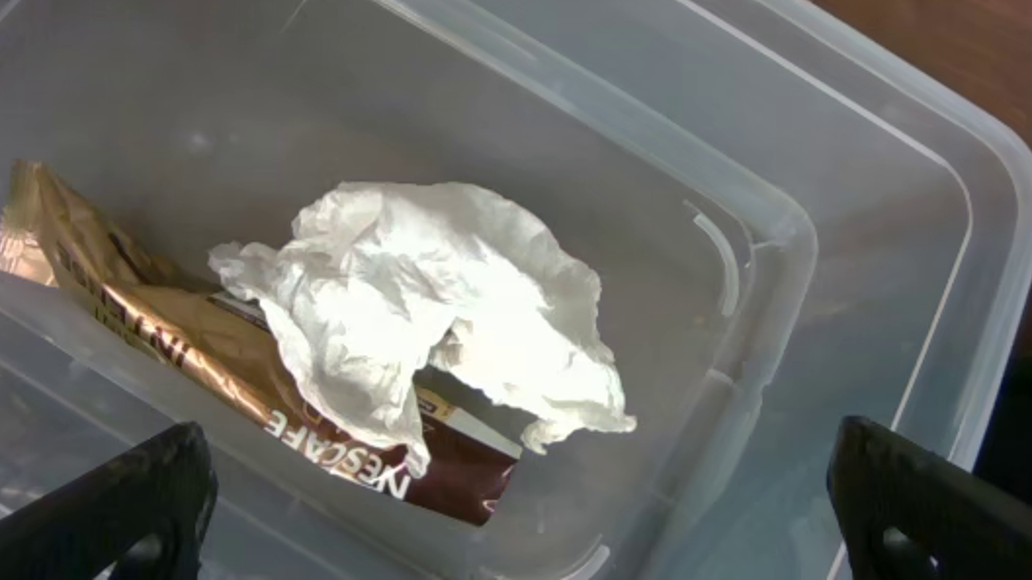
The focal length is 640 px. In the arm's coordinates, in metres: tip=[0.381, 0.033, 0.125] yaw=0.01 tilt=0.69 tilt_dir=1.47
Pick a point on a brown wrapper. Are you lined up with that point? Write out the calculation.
Brown wrapper: pixel (63, 247)
Spot straight below the gripper: (492, 413)
Gap right in the picture: about -0.130 m
Gap up in the picture: about 0.047 m
Picture right, in the arm's axes = (cos(yaw), sin(yaw)) = (cos(0.01), sin(0.01)) = (1.000, 0.010)
Picture up, in the arm's axes = (-sin(yaw), cos(yaw)) = (-0.010, 1.000)
Move = gap right * picture right + gap up * picture up = -0.130 * (1.000, 0.010) + 0.047 * (-0.010, 1.000) = (-0.130, 0.046) m
Goal = tip + move = (0.381, 0.033) + (-0.130, 0.046) = (0.251, 0.079) m
Distance to move = sqrt((-0.130)^2 + 0.046^2) = 0.138 m
Lined up (within 0.02 m)? 0.138 >= 0.02, so no
